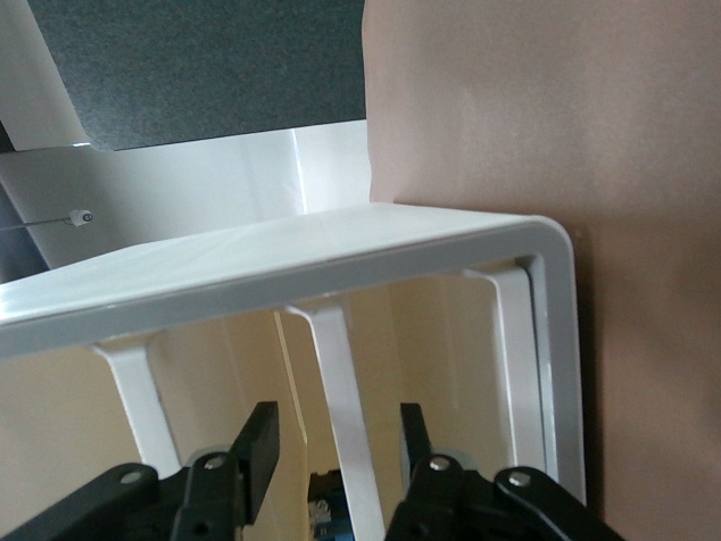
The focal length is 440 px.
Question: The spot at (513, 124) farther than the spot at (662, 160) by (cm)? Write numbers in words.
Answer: Eight centimetres.

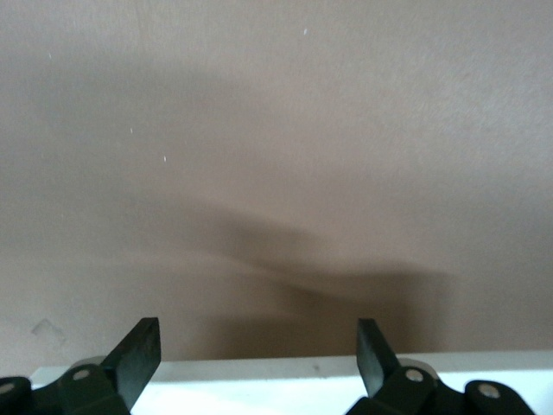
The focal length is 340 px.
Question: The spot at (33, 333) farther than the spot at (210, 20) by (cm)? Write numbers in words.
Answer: Eight centimetres.

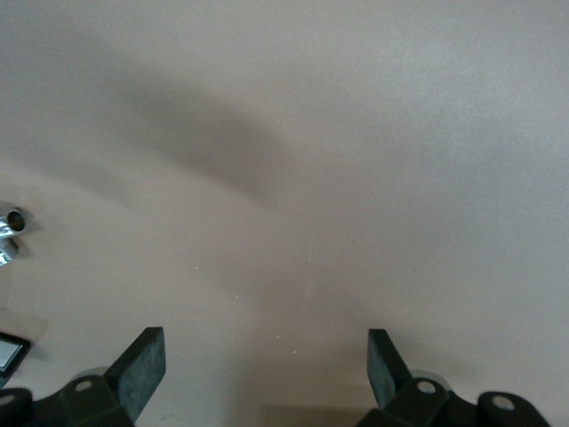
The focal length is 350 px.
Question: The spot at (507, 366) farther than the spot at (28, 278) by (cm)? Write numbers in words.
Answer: Seven centimetres.

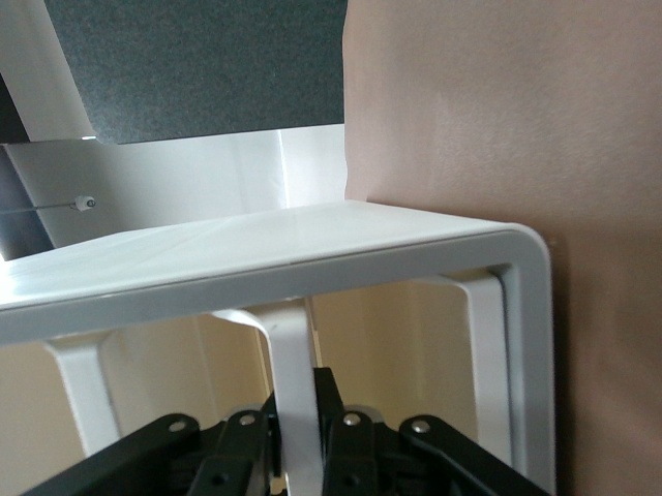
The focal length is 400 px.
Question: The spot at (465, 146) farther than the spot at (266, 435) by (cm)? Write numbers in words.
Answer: Eight centimetres.

